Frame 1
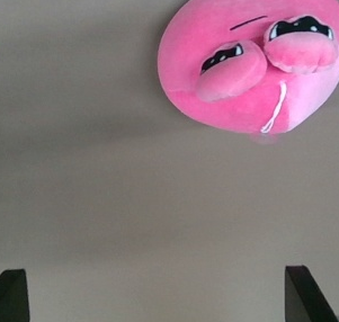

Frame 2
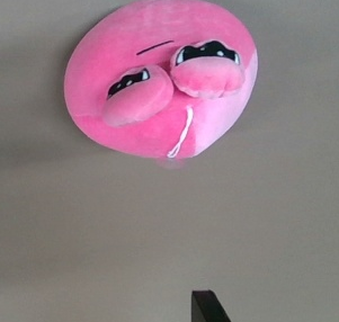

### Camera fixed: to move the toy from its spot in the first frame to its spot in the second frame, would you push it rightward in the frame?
no

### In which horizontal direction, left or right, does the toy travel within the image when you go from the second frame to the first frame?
right

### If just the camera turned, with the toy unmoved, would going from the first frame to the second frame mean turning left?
no

